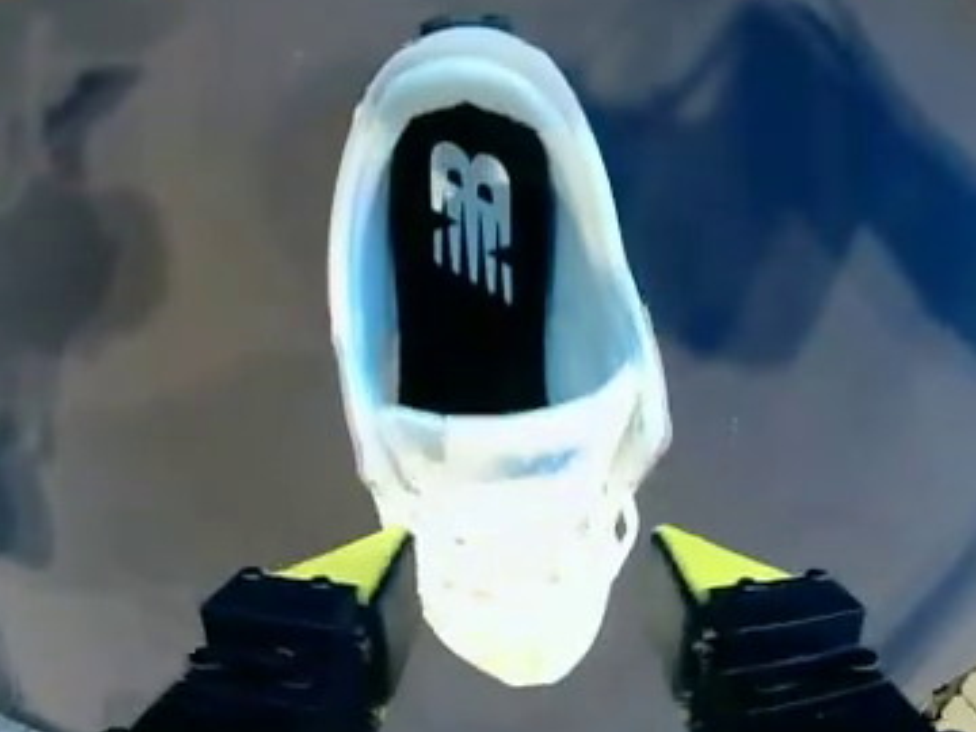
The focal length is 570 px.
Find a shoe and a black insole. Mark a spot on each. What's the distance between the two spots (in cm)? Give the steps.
Shoe: pixel (489, 321), depth ~ 21.6 cm
Black insole: pixel (473, 183), depth ~ 20.0 cm
Gap across the image ~ 5.0 cm
Depth gap = 21.6 - 20.0 = 1.6 cm
Total distance = sqrt(gap across the image**2 + depth gap**2) = sqrt(5.0**2 + 1.6**2) = 5.2 cm
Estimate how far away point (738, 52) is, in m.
0.241
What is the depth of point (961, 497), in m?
0.333
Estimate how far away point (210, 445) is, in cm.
25.3
